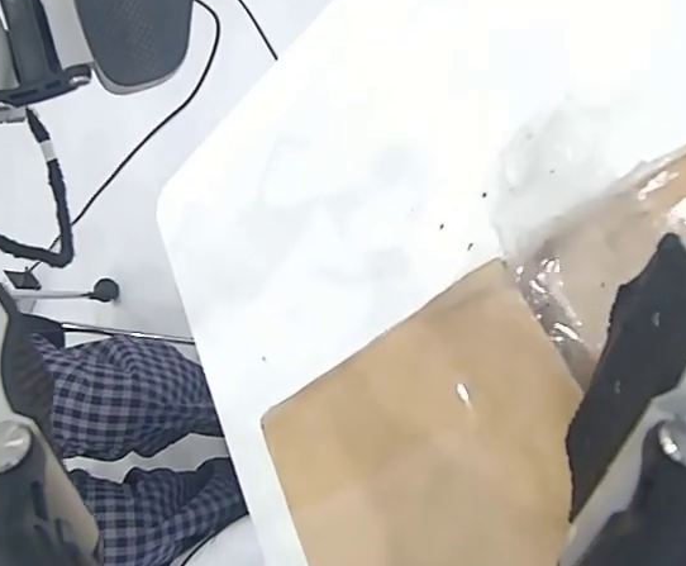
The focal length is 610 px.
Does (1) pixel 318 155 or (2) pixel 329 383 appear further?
(1) pixel 318 155

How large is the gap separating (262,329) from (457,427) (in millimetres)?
295

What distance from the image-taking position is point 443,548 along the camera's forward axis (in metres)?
0.178

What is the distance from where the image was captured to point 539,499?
16.1cm

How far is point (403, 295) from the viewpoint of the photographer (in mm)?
382

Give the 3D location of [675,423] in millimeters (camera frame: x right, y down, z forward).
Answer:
(39, 17, 71)

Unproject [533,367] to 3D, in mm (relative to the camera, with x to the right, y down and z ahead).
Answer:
(50, 23, 163)

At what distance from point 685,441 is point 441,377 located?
0.112m

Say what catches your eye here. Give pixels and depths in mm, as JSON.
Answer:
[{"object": "tape", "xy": [608, 199], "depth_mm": 150}]

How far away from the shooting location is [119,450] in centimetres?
86.6

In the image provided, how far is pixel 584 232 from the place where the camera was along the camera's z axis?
0.505 feet

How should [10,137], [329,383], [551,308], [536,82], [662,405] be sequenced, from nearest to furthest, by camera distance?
[662,405] < [551,308] < [329,383] < [536,82] < [10,137]

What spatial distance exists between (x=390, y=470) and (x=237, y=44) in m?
1.338

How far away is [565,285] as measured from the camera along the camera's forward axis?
157 mm

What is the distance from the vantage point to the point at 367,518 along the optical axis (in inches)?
7.70

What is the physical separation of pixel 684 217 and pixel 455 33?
10.48 inches

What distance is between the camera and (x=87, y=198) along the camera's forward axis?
1663 mm

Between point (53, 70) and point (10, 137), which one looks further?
point (10, 137)
